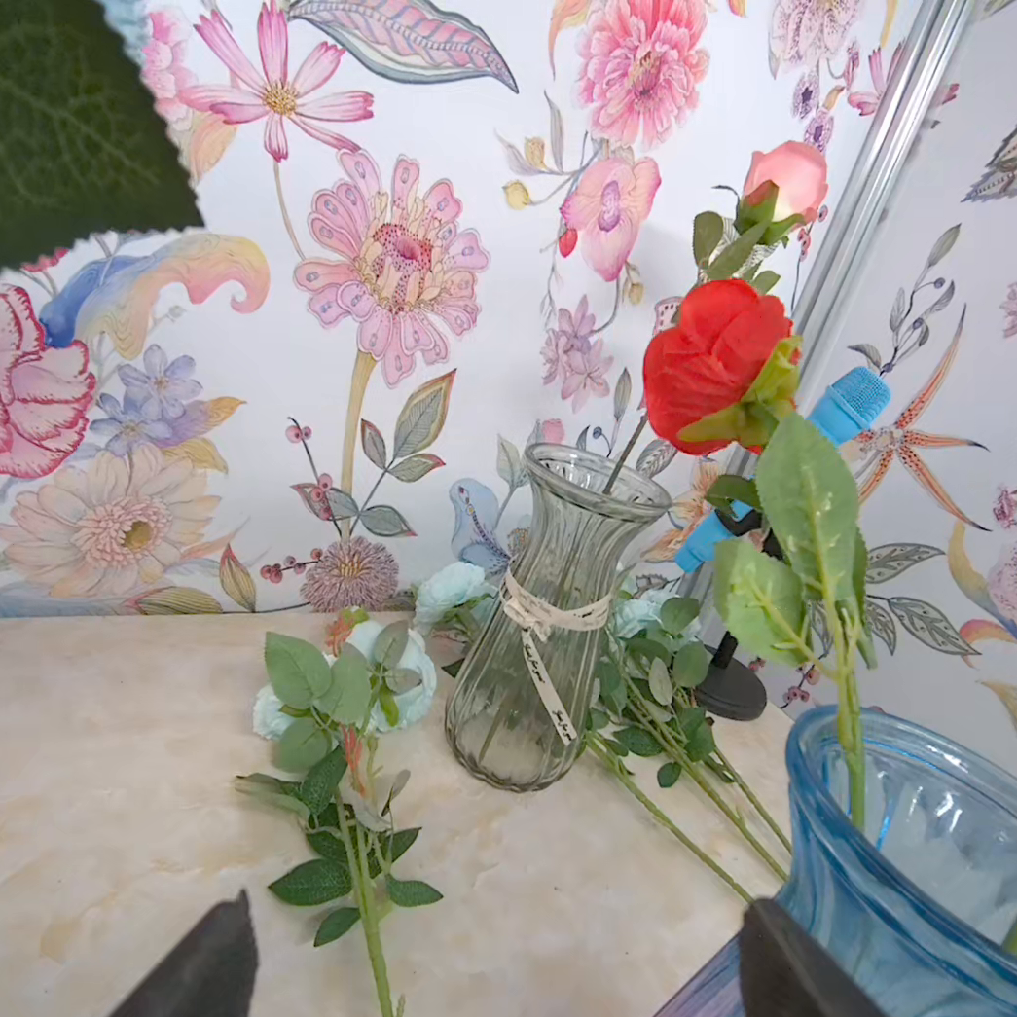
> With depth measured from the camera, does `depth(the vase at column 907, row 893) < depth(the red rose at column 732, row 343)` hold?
yes
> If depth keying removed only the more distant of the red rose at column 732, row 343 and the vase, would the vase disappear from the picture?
no
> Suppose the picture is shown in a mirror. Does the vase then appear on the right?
no
